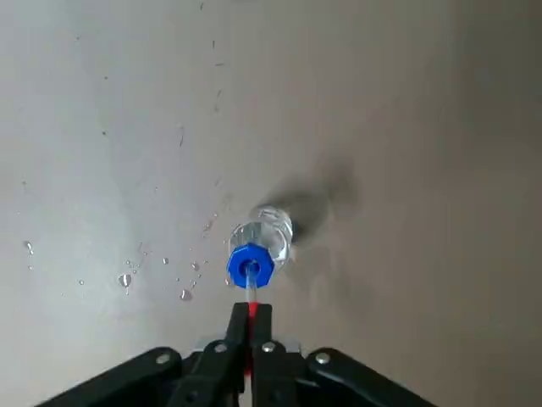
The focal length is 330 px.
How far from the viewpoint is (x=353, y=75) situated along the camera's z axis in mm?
314

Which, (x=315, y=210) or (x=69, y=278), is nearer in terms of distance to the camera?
(x=315, y=210)

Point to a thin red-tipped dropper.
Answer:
(250,297)

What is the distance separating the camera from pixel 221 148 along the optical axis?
1.116 ft

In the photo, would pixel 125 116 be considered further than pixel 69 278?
No

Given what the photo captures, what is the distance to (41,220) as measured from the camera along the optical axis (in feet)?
1.237

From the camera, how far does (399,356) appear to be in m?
0.373

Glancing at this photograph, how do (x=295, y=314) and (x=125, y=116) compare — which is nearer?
(x=125, y=116)

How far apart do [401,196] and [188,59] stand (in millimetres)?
255

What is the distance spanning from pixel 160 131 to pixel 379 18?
24.1 cm

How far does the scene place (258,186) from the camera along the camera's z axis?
1.132 feet

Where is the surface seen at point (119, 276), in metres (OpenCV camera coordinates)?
(-0.179, 0.084, 0.383)

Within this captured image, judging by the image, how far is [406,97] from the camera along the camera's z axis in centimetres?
31.4

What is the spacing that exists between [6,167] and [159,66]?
0.214 metres

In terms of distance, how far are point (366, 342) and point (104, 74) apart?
406mm

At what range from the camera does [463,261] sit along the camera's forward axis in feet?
1.124

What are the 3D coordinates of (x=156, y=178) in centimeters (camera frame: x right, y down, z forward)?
(-12.5, -2.9, 35.3)

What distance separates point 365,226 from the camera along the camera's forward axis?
0.344m
